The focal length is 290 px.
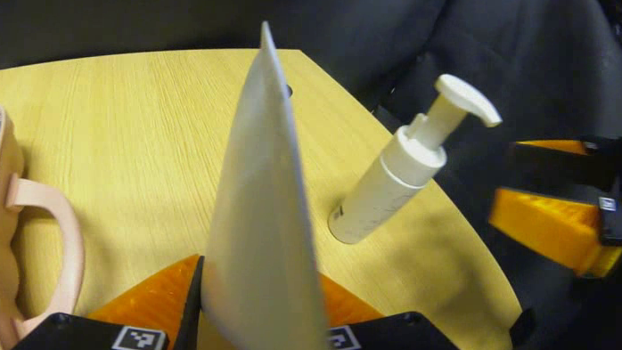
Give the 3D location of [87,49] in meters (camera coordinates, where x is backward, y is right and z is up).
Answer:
(-0.274, -0.317, 0.203)

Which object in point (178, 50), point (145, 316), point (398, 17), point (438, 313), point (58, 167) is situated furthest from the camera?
point (398, 17)

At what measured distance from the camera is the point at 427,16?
0.603 metres

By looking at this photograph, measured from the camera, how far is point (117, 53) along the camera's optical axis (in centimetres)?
31.4

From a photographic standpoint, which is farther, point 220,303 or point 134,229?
point 134,229

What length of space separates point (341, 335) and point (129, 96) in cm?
35.1

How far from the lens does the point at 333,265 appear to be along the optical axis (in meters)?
0.250

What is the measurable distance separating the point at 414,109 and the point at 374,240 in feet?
1.714

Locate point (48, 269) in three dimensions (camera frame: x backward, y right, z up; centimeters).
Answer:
(-13.9, -19.4, -9.8)

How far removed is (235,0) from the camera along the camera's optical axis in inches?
13.57

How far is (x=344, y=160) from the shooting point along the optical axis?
0.350 meters

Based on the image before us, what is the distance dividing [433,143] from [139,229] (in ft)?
0.781

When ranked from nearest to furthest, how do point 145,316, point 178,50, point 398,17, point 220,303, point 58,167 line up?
point 145,316, point 220,303, point 58,167, point 178,50, point 398,17

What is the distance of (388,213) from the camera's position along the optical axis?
0.230m

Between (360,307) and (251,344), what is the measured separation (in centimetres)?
4.5

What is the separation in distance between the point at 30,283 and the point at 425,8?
0.911 meters

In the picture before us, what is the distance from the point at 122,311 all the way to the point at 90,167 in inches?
8.14

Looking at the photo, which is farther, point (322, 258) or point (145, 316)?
point (322, 258)

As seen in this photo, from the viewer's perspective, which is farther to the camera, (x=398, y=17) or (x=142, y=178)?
(x=398, y=17)

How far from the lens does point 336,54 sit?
559 mm

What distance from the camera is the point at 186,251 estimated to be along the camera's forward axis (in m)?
0.205

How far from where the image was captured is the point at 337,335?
76mm

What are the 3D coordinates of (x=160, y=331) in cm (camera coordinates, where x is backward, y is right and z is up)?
(-6.7, -4.2, -5.9)
